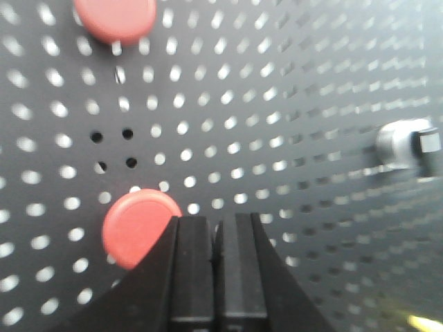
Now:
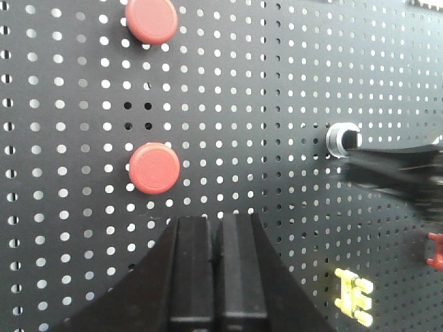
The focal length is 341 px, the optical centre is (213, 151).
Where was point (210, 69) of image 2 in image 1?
[212, 71]
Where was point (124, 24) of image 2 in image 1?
[79, 23]
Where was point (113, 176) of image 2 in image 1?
[84, 245]
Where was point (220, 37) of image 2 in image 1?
[220, 26]
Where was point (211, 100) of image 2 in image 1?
[218, 114]
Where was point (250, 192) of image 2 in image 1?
[289, 234]
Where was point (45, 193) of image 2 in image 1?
out of view
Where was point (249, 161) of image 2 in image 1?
[281, 191]
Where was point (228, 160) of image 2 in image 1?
[253, 194]
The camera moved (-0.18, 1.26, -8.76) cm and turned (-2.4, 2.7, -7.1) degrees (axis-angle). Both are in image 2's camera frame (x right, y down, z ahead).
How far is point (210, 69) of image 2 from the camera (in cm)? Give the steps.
Match in image 1: (212, 71)
Lens distortion: small
Without the rotation = (212, 71) rotated by (2.4, -2.7, 7.1) degrees = (207, 55)
Parallax in y = 55 − 69 = -14 px
Pixels from centre = 55 − 151 = -96 px
Depth = (focal length × move down − pixels from centre × move ahead) ÷ parallax = (341 × 1.26 − (-96) × (-8.76)) ÷ (-14) = (429.66 − 840.96) ÷ (-14) = -411.3 ÷ (-14) = 29.4 cm
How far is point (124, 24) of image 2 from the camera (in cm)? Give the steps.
Match in image 1: (79, 23)
Lens distortion: small
Without the rotation = (79, 23) rotated by (2.4, -2.7, 7.1) degrees = (76, -13)
Parallax in x = 76 − 124 = -48 px
Pixels from centre = 76 − 213 = -137 px
Depth = (focal length × move right − pixels from centre × move ahead) ÷ parallax = (341 × (-0.18) − (-137) × (-8.76)) ÷ (-48) = (-61.38 − 1200.12) ÷ (-48) = -1261.5 ÷ (-48) = 26.3 cm
